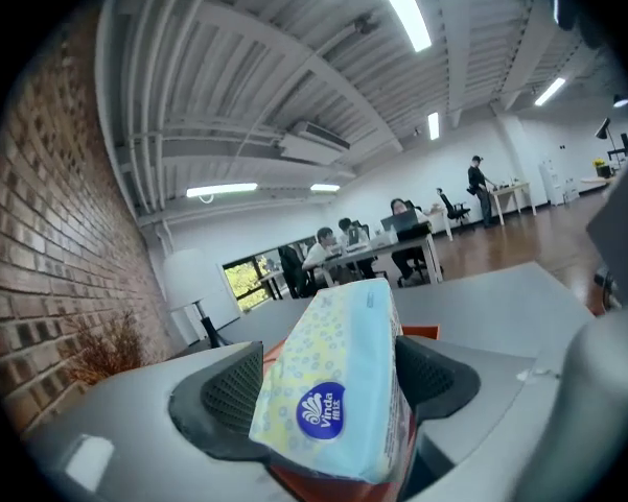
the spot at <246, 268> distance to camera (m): 3.76
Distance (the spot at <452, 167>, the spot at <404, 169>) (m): 1.27
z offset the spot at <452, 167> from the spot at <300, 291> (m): 0.69
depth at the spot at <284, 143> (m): 2.17
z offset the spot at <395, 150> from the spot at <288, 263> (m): 1.28
